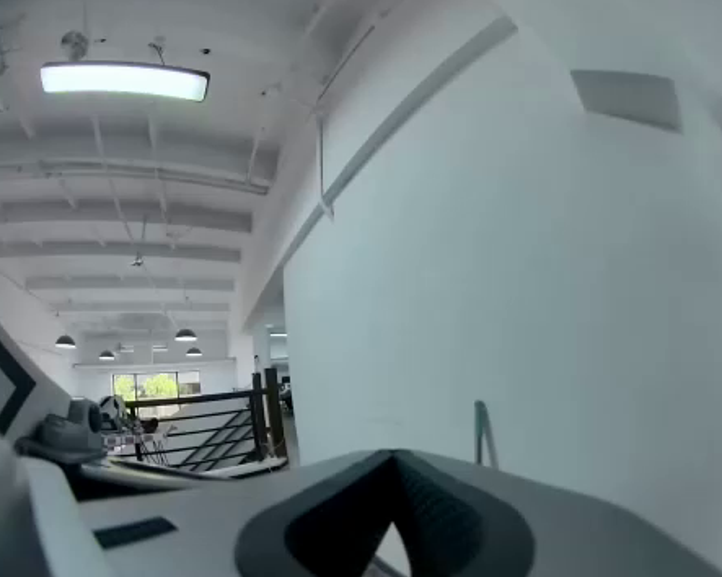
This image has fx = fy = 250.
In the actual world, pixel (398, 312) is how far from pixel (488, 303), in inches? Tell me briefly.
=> That's roughly 14.2 inches.
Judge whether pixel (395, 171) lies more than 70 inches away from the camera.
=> no
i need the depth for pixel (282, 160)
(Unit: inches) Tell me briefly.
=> I'd estimate 97.4 inches.
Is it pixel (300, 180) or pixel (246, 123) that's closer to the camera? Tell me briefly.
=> Pixel (300, 180) is in front.
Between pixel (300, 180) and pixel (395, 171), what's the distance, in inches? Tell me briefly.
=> It comes to 44.7 inches.
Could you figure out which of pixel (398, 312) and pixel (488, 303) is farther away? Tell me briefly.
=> Pixel (398, 312), I'd say.
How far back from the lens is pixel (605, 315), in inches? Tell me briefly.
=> I'd say 13.8 inches.
